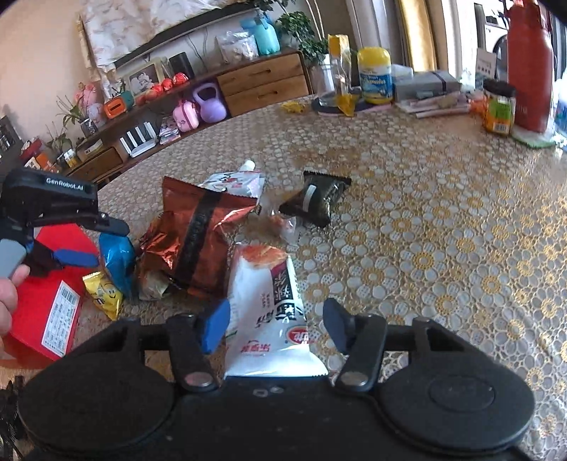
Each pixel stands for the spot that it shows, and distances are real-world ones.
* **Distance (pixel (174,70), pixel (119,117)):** 48.5 cm
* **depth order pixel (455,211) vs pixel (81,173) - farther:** Pixel (81,173)
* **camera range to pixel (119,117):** 141.2 cm
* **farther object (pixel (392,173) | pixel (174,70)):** Pixel (174,70)
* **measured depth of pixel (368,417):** 4.4 cm
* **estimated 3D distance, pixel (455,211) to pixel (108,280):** 38.0 cm
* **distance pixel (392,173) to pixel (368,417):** 29.3 cm
